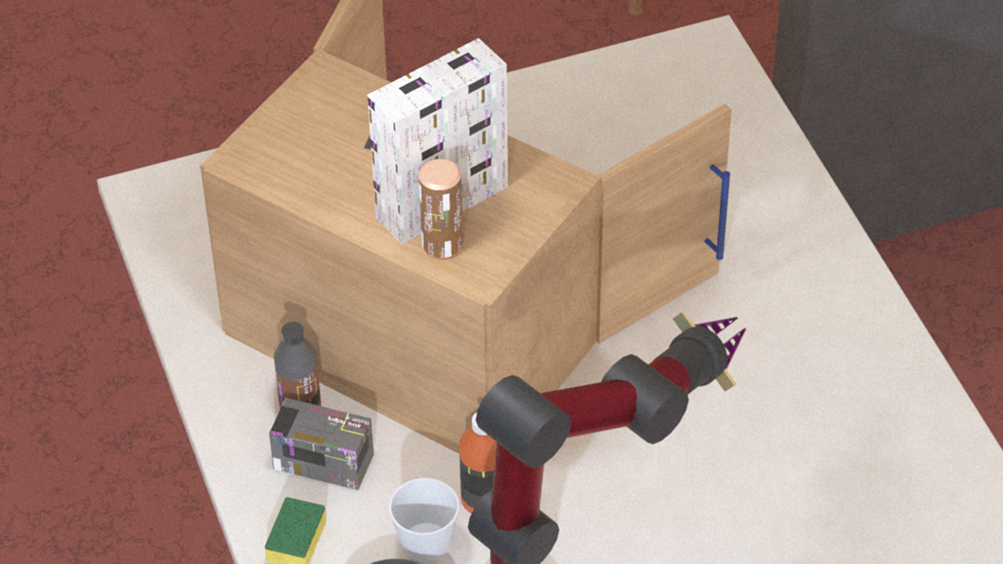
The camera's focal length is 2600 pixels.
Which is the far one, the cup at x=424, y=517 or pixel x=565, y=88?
Pixel x=565, y=88 is more distant.
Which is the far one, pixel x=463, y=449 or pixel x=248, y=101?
Pixel x=248, y=101 is more distant.
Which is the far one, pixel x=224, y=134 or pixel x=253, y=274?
Pixel x=224, y=134 is more distant.
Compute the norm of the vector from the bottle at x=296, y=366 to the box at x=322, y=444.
approx 11 centimeters
